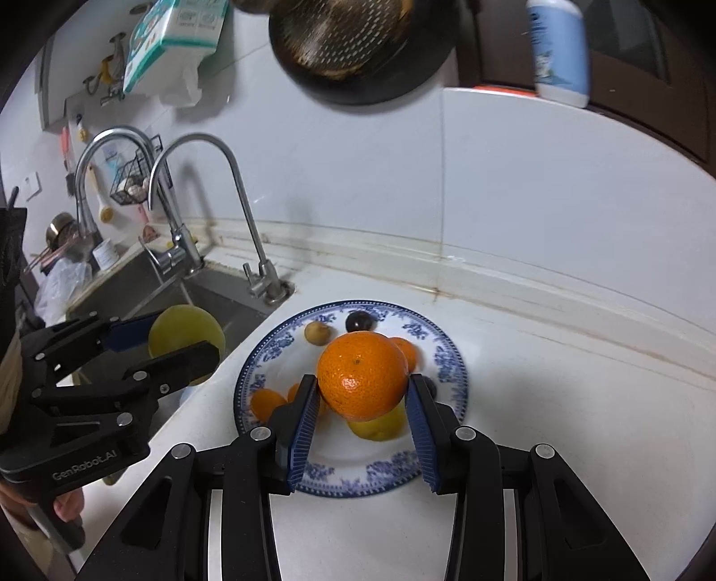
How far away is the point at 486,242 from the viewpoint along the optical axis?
0.935 feet

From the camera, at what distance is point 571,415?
189 millimetres

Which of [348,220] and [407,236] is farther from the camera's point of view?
[348,220]

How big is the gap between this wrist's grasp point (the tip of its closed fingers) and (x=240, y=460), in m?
0.075

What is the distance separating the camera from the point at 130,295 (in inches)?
19.49

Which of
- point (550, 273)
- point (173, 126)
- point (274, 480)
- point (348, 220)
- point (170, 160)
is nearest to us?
point (274, 480)

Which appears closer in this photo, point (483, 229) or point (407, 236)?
point (483, 229)

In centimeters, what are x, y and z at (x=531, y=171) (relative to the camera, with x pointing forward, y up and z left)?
(20.8, 13.2, -16.6)

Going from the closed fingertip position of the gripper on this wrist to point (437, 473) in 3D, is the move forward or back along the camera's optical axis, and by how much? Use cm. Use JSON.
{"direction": "back", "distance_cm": 6.4}

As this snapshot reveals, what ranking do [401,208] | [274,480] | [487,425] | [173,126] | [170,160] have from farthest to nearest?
[170,160] > [173,126] > [401,208] > [487,425] > [274,480]

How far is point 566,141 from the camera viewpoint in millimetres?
168

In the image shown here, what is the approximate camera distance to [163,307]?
1.427ft

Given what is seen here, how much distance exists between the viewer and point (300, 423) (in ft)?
0.279

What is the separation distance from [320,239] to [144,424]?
360 mm

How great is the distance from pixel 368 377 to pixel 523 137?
25.7 cm

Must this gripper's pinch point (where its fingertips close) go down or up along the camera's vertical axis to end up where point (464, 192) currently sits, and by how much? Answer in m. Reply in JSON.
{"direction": "up", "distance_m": 0.159}

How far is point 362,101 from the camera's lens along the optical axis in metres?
0.235

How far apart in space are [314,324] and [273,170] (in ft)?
0.844

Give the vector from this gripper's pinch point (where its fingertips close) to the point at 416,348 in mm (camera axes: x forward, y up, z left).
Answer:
(142, -5, -54)

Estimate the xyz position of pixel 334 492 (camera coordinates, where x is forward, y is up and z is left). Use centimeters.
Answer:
(16.6, -13.4, 2.0)

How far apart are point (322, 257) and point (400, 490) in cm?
33.5

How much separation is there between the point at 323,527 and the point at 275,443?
143mm

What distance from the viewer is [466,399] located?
8.37 inches

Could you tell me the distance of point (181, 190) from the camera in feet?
1.755

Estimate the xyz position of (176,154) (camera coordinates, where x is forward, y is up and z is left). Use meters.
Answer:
(0.461, 0.355, 0.433)

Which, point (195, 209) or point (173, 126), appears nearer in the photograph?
point (173, 126)

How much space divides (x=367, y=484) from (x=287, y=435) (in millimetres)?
131
